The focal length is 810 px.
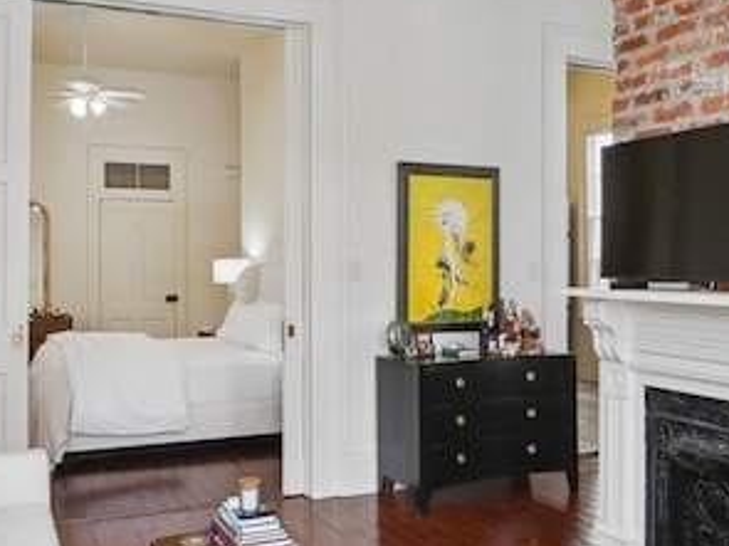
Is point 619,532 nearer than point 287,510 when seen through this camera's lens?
Yes

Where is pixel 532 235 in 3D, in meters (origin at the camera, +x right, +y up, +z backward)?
(1.04, 0.24, -5.14)

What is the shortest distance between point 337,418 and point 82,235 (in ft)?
15.8

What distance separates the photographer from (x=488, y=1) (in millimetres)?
4980

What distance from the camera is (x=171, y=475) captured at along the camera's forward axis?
16.3 feet

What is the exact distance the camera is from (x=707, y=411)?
2900mm

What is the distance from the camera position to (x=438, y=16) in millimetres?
4826

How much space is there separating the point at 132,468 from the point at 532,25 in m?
3.76

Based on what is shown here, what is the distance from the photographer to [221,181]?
8.96 meters

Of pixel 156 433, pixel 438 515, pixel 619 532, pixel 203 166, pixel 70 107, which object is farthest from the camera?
pixel 203 166

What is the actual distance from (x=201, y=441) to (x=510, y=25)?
340 centimetres

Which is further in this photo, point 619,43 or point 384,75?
point 384,75

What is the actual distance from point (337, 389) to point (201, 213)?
4753mm

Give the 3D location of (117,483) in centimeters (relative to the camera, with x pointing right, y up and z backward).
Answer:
(-147, -124, -478)

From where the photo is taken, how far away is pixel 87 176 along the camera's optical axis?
27.4ft

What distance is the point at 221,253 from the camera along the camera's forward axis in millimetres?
8926

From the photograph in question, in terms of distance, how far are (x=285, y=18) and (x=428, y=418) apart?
2289mm

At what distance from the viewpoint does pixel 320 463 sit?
4542 millimetres

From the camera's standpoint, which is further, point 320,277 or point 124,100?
point 124,100

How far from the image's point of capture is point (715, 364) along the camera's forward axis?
2825 millimetres

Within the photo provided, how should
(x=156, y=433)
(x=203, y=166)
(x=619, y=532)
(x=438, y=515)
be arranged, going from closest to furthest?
(x=619, y=532) → (x=438, y=515) → (x=156, y=433) → (x=203, y=166)

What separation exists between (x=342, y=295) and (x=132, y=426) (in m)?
1.66

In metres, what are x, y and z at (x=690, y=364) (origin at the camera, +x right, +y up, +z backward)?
(1.14, -0.32, -2.92)
